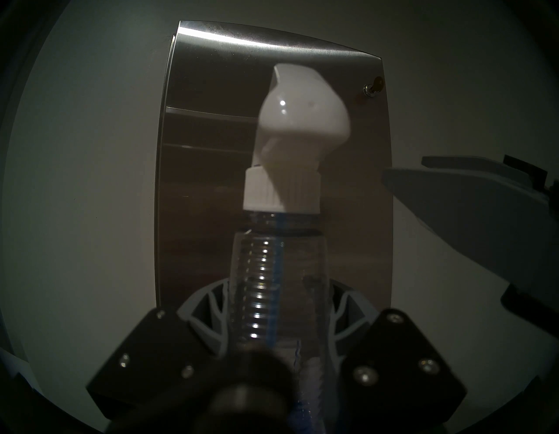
Would pixel <360, 175> be more than 570mm from the camera in this shot?
Answer:
no
Would pixel <383, 296> be more than 100mm from the camera in this shot?
Answer:
yes
Would pixel <368, 100> be more than 380mm from the camera in this shot?
Answer:
no
